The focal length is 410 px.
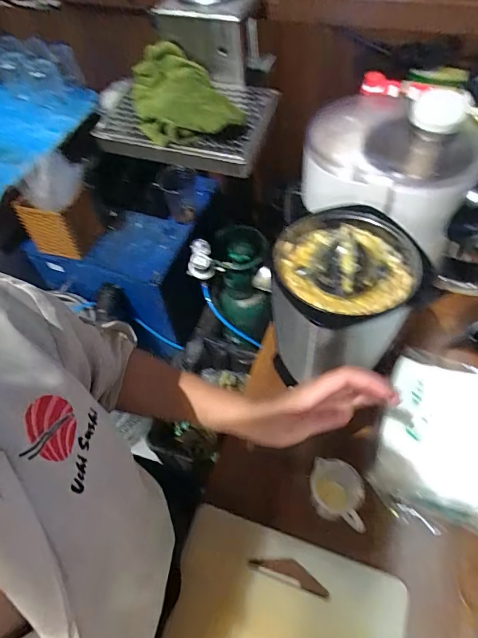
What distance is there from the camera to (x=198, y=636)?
1.421 ft

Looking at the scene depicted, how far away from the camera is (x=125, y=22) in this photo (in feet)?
2.458

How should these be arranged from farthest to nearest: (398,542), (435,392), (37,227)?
(37,227)
(435,392)
(398,542)

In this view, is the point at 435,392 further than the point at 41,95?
No

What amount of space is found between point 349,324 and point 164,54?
493mm

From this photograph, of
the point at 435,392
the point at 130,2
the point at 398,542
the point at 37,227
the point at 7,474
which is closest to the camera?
the point at 7,474

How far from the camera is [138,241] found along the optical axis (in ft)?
3.396

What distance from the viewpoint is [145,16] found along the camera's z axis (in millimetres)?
711

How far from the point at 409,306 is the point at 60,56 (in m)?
1.022

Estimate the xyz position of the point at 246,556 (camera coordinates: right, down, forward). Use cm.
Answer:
(0.8, 27.7, 47.5)

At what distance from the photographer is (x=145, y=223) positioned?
3.478 feet

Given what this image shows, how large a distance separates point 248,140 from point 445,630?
2.056ft

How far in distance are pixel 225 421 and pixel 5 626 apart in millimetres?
245

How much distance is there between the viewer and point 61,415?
252mm

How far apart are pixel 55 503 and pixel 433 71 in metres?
0.960

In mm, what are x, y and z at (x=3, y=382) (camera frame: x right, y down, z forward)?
(-131, 35, 226)

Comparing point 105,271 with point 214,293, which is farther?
point 214,293

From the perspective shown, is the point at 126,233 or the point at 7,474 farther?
the point at 126,233

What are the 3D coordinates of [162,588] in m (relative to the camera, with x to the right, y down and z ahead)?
(-0.061, 0.215, 0.324)

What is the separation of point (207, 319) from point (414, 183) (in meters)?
0.747

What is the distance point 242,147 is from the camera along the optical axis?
0.563 m

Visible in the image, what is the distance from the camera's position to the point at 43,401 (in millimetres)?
242

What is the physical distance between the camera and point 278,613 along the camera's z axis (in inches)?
17.51
